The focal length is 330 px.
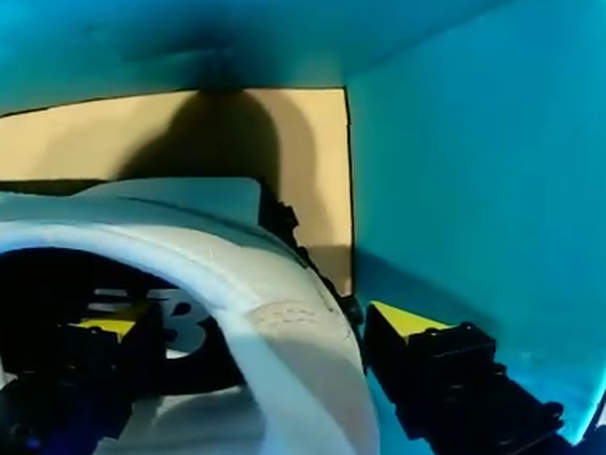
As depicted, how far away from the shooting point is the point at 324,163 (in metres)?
0.16

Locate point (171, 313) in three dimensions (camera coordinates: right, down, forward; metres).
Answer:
(-0.045, 0.031, 0.108)

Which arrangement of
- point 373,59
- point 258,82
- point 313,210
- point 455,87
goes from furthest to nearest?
point 313,210 > point 258,82 > point 373,59 > point 455,87

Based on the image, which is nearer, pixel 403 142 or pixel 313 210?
pixel 403 142

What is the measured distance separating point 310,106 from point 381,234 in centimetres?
6.8

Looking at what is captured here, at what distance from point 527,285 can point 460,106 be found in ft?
0.18

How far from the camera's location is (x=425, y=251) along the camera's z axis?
0.12m

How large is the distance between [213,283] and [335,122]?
118mm

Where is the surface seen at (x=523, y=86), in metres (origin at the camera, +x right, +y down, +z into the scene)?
(0.056, -0.032, 0.064)

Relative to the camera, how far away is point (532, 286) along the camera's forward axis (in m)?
0.07

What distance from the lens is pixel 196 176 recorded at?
140 millimetres

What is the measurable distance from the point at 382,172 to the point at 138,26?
107mm

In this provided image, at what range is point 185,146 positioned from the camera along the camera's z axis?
0.14 meters

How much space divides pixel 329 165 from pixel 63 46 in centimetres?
12.5

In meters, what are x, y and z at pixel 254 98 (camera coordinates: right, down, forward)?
(-0.021, -0.058, 0.142)

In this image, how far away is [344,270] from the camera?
0.17 m

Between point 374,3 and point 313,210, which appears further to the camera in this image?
point 313,210

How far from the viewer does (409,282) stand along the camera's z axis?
0.13 metres

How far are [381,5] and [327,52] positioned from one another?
3.7 centimetres

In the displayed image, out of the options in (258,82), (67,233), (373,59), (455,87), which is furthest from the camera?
(258,82)

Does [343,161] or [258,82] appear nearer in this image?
[258,82]

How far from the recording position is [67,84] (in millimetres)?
91

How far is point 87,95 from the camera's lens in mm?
109
